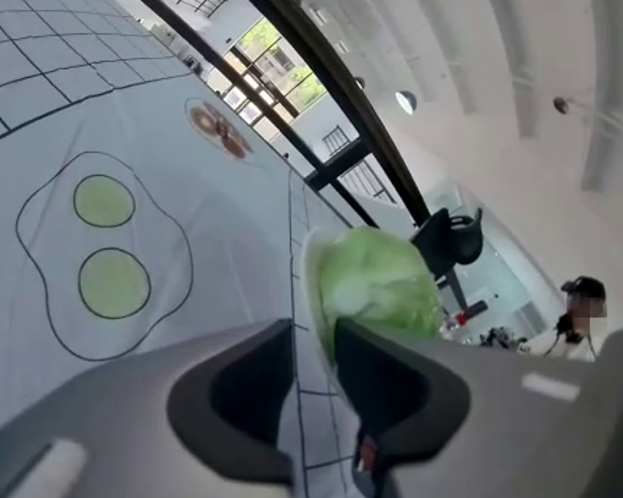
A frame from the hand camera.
Can you estimate how far the point at <332, 126> is from the point at <173, 145>?
A: 10.27 m B: 5.63 m C: 1.69 m D: 3.09 m
Answer:
B
Can you estimate how far the point at <303, 123> is from the point at <281, 77>?
A: 1.24 m B: 0.59 m
Answer:
A
Can you estimate how far the point at <504, 159> is from the point at <486, 129>?
A: 0.75 m B: 1.32 m
Answer:
A
Need depth of the point at <332, 126> from the camera.
A: 3.51 m B: 4.93 m
Answer:
B
which of the point at <486, 129> and the point at <281, 77> does the camera see from farther away
A: the point at <281, 77> B: the point at <486, 129>
Answer:
A
Estimate how far from the lens the point at <173, 145> is.
A: 0.02 m B: 0.09 m C: 0.20 m D: 0.04 m
Answer:
C
The point at <303, 123>: more than 3 m from the lens or not?
A: No B: Yes
Answer:
B
How far does the camera sit from the point at <170, 143>?
A: 0.09 m B: 0.20 m
Answer:
B
